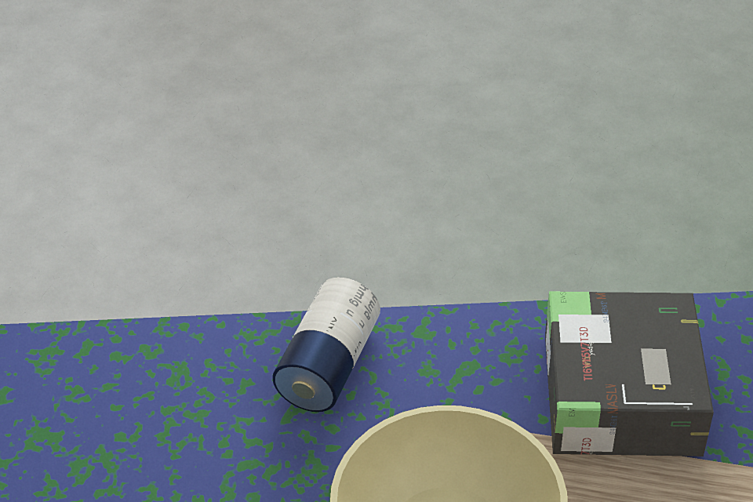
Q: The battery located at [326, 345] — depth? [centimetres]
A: 66.3
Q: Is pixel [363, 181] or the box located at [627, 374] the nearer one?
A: box located at [627, 374]
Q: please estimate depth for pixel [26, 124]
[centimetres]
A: 214.3
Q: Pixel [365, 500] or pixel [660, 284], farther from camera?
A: pixel [660, 284]
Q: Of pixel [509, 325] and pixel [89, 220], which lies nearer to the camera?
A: pixel [509, 325]
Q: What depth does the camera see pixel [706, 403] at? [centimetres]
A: 62.9
